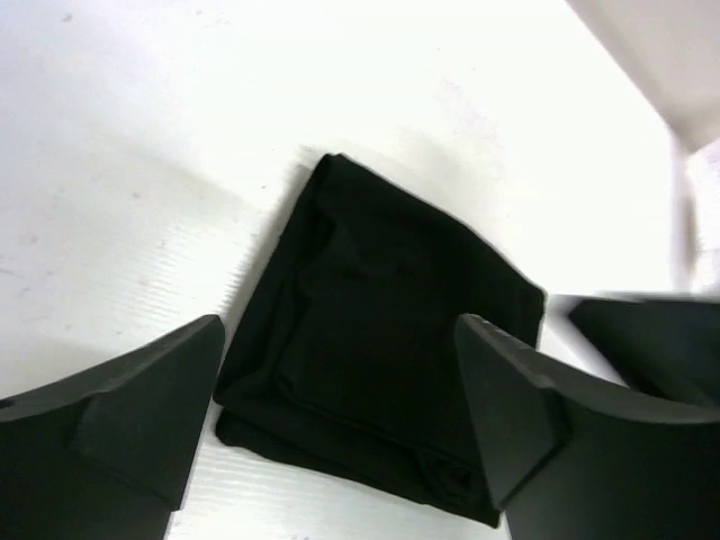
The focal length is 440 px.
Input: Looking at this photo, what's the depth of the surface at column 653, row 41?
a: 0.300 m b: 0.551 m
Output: b
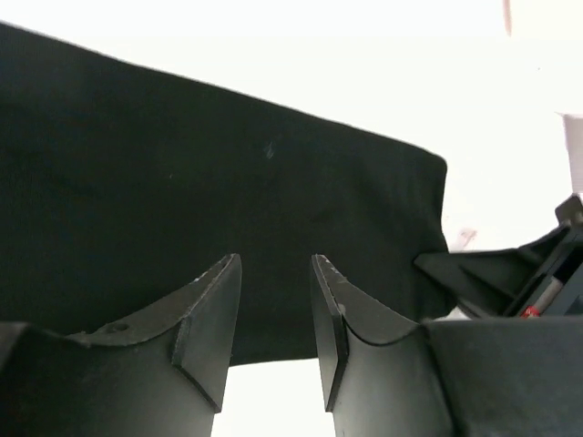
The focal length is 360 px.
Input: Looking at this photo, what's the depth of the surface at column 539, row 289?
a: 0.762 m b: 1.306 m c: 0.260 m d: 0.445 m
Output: c
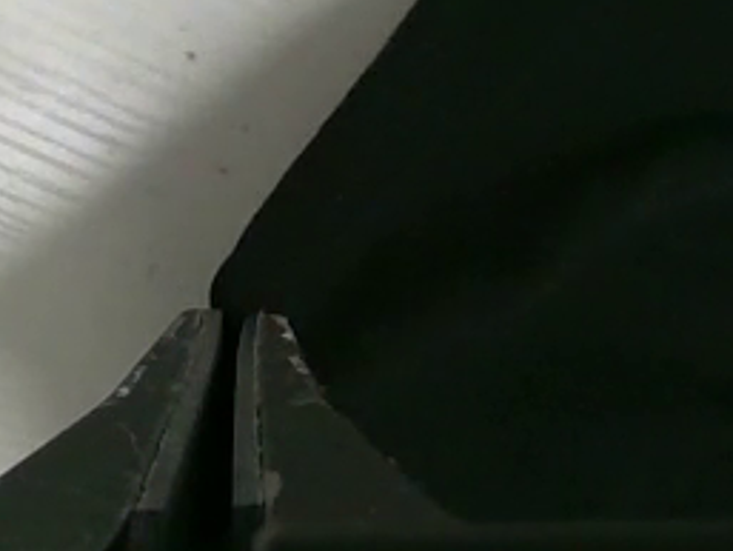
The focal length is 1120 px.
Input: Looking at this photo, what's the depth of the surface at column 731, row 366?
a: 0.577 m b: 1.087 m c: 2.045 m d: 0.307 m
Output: d
